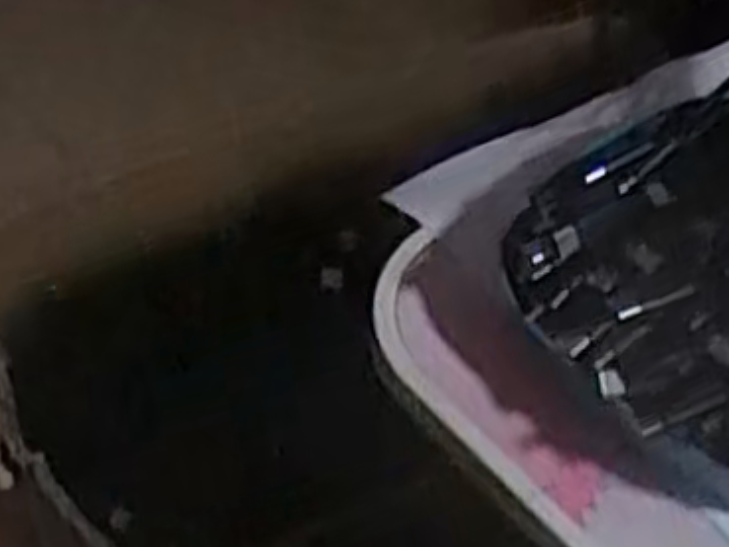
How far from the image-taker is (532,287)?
0.40 m

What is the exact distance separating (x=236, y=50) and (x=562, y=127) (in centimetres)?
38.5

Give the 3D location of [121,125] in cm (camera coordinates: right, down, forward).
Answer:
(-15.7, -9.6, 90.6)

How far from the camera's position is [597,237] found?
0.39 metres

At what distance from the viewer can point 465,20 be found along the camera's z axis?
2.740 ft

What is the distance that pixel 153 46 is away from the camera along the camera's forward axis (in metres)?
0.86

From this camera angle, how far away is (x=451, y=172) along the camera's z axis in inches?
19.04

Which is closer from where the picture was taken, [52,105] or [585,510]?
[585,510]

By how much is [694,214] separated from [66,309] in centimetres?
53.8

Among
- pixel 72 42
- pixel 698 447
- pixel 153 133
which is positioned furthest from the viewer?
pixel 153 133

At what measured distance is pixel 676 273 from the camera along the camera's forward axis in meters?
0.38

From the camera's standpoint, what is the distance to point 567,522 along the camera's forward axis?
1.274 ft

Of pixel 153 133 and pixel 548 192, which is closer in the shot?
pixel 548 192

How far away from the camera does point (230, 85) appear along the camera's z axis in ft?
2.93

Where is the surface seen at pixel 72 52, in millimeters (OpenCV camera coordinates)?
(-173, -131, 829)

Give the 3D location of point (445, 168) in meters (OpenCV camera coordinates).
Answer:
(0.028, -0.037, 0.487)

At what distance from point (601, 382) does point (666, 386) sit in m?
0.02

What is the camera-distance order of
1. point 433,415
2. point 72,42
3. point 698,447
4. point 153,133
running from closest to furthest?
point 698,447 < point 433,415 < point 72,42 < point 153,133

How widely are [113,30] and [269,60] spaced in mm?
93

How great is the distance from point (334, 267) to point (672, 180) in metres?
0.47

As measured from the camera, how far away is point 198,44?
86.2cm
